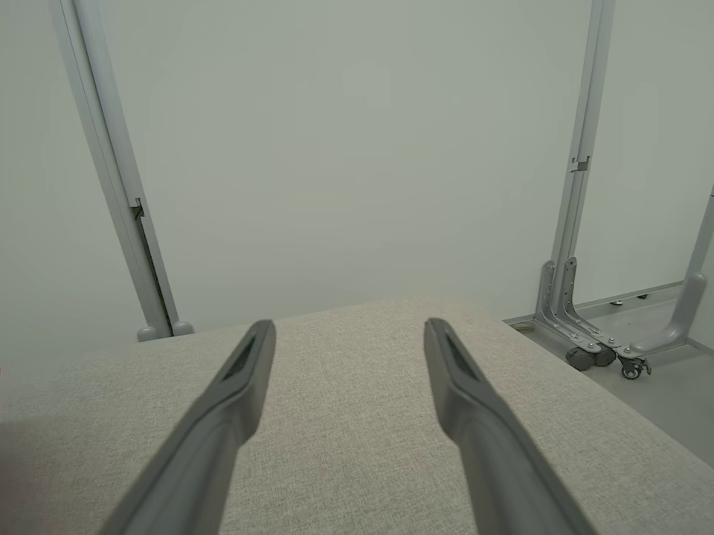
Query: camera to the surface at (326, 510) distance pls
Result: roughly 22.2 cm
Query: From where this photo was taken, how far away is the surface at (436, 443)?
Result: roughly 26.9 cm
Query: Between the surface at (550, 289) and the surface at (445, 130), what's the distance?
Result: roughly 56.5 cm
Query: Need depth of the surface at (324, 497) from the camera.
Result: roughly 23.0 cm
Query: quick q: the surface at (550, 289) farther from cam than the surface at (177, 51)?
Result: yes
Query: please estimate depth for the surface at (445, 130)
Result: roughly 80.2 cm
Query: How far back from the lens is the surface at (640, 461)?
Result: roughly 25.7 cm
